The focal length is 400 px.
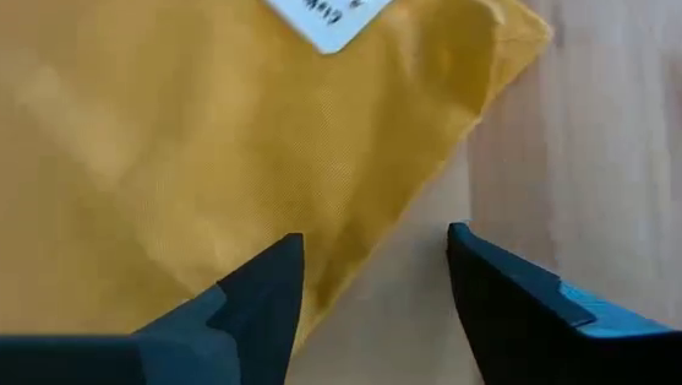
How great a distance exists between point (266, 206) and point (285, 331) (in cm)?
4.3

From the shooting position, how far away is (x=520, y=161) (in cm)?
10.5

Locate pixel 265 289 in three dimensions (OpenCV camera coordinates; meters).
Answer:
(-0.014, 0.018, 0.074)

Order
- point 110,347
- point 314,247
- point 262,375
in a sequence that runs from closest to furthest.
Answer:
point 110,347 < point 262,375 < point 314,247

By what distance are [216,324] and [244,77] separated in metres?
0.08

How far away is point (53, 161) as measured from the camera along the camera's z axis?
0.13 m

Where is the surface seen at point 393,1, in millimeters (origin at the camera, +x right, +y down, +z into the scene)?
(16, -57, 118)

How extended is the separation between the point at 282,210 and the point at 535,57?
3.29 inches

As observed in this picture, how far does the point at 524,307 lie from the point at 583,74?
0.07 metres

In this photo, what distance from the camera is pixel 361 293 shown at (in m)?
0.11

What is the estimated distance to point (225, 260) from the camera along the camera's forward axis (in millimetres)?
120

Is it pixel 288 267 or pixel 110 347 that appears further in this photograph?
pixel 288 267

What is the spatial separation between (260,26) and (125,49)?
0.149ft

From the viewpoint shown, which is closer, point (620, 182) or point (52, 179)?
point (620, 182)

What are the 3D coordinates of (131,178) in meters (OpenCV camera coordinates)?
(-0.065, -0.004, 0.125)

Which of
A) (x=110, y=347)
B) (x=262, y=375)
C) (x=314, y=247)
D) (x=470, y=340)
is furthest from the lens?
(x=314, y=247)

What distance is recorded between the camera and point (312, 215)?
0.12 meters

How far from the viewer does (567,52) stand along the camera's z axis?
4.16 inches

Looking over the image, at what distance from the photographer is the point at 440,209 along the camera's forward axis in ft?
0.36

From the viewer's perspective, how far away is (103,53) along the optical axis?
0.428 feet

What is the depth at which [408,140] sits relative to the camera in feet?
0.37

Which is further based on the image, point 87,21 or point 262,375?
point 87,21

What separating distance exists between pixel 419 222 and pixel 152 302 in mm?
83
